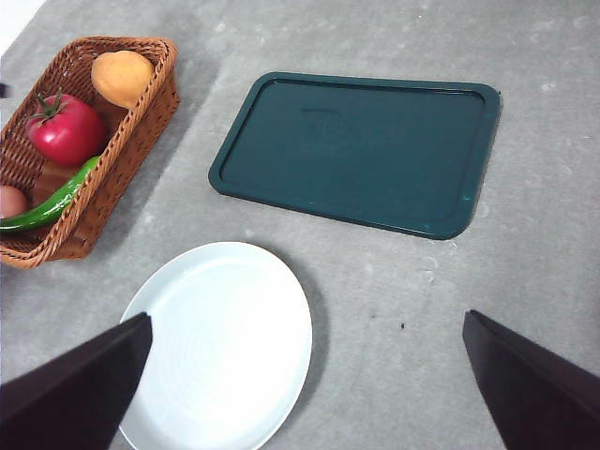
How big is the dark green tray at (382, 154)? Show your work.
Actual size: about 26.3 cm
Edges: (236, 118), (483, 166)
Size in the image = sqrt((483 - 236)^2 + (166 - 118)^2) = 252 px
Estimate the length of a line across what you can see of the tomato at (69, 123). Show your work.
Actual size: about 7.7 cm
Edges: (53, 161), (80, 99)
Size in the image = sqrt((80 - 53)^2 + (161 - 99)^2) = 68 px
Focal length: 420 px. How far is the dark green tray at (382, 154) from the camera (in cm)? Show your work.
Distance = focal length * actual size / size in the image = 420 * 26.3 / 252 = 43.8 cm
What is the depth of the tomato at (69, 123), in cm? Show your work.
Distance = focal length * actual size / size in the image = 420 * 7.7 / 68 = 47.6 cm
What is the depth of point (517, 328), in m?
0.305
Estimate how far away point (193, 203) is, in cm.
44.7
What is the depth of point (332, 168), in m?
0.409
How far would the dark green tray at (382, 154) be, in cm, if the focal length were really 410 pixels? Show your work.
Distance = focal length * actual size / size in the image = 410 * 26.3 / 252 = 42.8 cm
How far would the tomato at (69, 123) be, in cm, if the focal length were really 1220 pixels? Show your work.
Distance = focal length * actual size / size in the image = 1220 * 7.7 / 68 = 138.1 cm
